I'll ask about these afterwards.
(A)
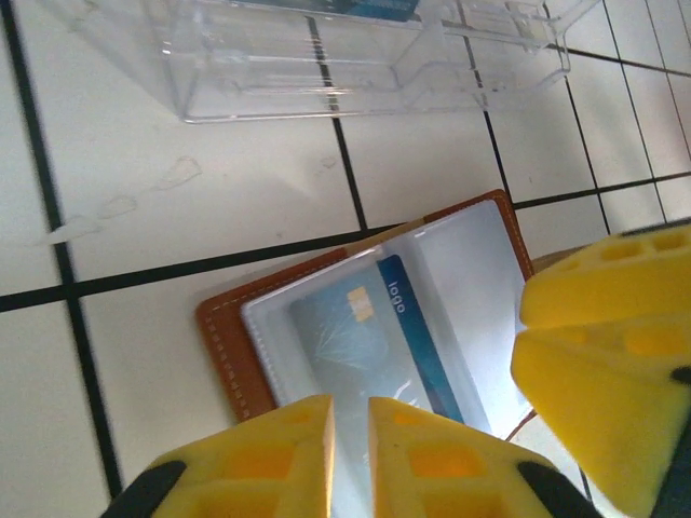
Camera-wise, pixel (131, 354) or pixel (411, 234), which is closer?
pixel (131, 354)
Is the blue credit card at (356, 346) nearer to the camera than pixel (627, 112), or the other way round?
the blue credit card at (356, 346)
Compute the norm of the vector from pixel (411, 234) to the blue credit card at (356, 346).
5.2 cm
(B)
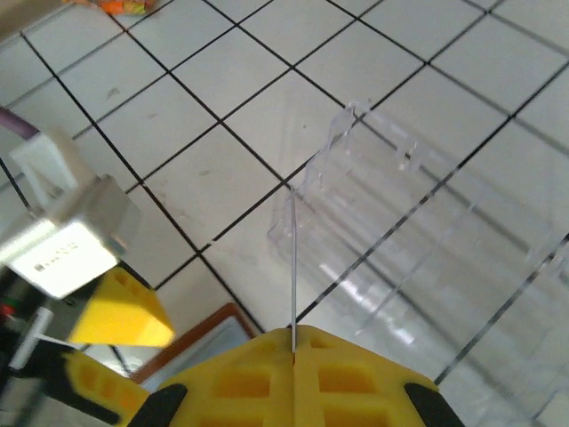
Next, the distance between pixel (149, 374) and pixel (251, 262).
11.5 cm
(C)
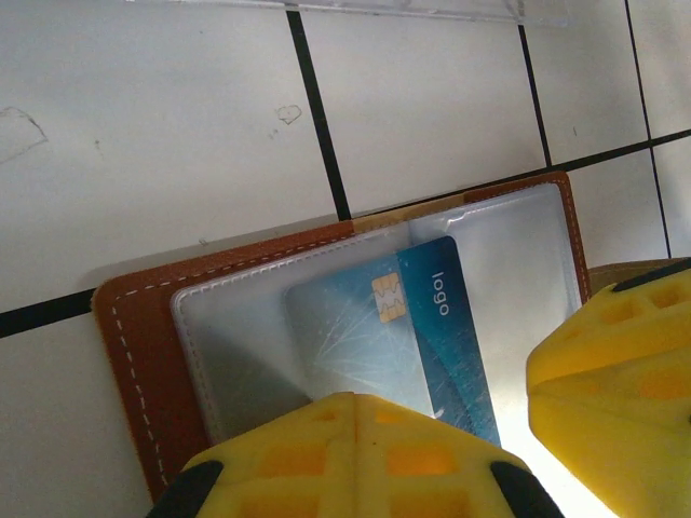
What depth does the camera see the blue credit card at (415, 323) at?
10.9 cm
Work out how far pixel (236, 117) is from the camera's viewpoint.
9.4 cm
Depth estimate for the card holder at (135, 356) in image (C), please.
7.7 cm
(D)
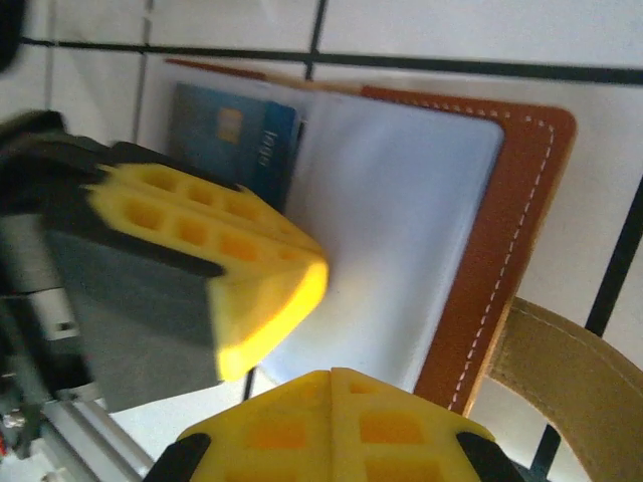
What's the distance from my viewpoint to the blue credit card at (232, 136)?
14.1 cm
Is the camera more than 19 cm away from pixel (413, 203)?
no
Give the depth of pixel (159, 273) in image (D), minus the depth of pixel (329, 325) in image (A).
-5.7 cm
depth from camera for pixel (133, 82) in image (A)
12.8 cm
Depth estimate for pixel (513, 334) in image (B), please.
25.6 cm
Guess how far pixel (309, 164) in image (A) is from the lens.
15.8 cm
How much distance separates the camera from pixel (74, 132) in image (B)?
37.6 cm
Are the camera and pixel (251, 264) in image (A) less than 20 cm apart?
yes
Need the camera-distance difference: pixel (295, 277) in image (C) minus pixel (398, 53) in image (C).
-3.0 cm
